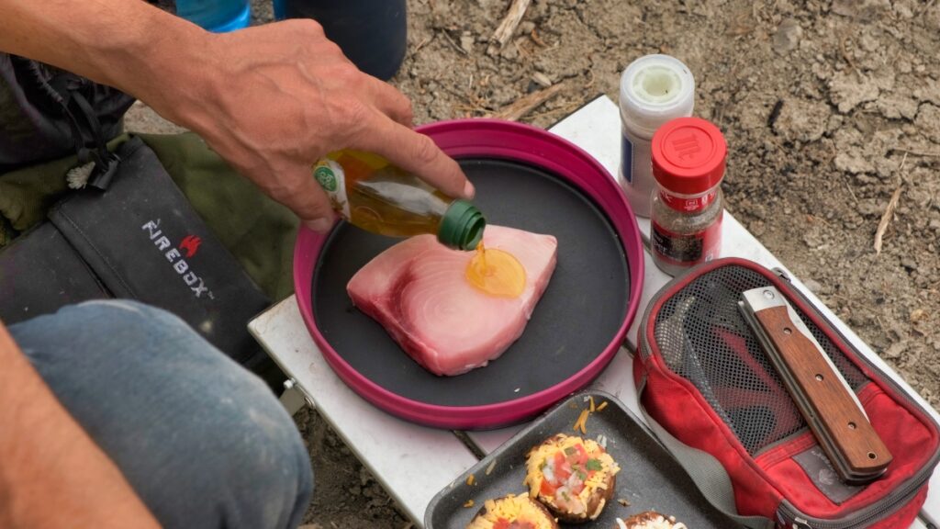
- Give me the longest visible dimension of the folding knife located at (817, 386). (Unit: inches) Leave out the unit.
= 5.1
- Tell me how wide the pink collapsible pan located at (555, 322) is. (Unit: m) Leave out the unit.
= 0.212
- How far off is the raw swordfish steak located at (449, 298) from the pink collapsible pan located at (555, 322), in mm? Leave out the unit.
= 68
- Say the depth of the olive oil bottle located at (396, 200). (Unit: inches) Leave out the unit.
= 39.2
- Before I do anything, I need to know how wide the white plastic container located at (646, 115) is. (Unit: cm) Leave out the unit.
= 4.2
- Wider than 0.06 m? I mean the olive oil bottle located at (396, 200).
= nope
